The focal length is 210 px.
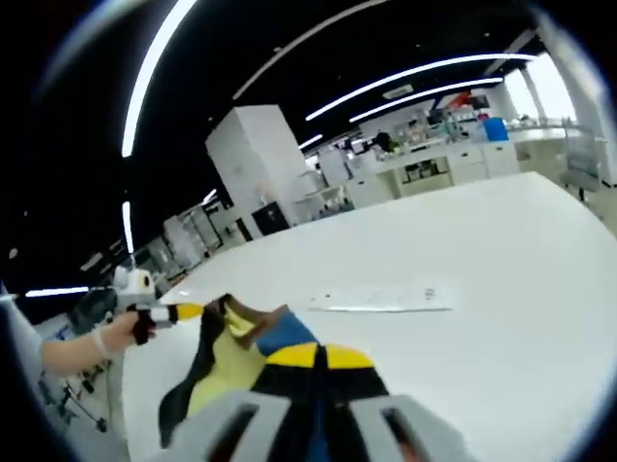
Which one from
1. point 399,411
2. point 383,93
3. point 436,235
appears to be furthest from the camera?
point 383,93

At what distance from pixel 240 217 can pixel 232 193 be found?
1.459ft

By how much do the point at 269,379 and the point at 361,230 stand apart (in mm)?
634

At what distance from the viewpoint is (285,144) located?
3.02m

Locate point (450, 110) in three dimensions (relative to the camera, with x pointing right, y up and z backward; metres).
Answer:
(3.723, 3.384, -3.860)

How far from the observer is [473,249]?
30.2 centimetres

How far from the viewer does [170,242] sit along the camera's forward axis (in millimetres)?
5027

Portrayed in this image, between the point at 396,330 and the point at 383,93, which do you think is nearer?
the point at 396,330

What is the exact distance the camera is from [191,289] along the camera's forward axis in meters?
1.04

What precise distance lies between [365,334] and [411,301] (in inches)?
3.58

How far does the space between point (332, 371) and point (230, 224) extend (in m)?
5.92

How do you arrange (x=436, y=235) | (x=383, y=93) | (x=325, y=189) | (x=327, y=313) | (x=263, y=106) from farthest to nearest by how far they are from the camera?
(x=383, y=93)
(x=263, y=106)
(x=325, y=189)
(x=436, y=235)
(x=327, y=313)

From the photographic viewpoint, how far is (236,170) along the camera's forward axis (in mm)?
2948

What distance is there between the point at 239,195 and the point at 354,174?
1851 millimetres

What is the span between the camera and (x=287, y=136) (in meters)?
3.08

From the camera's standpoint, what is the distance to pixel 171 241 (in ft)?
16.47

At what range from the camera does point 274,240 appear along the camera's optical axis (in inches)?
43.54

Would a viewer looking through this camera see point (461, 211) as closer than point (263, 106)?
Yes

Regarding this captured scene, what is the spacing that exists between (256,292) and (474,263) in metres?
0.56

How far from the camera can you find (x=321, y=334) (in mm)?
309

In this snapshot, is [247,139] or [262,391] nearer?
[262,391]

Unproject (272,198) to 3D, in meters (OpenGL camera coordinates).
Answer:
(-0.507, 0.450, -2.817)

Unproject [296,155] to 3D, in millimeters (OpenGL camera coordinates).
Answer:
(-200, 1220, -3141)
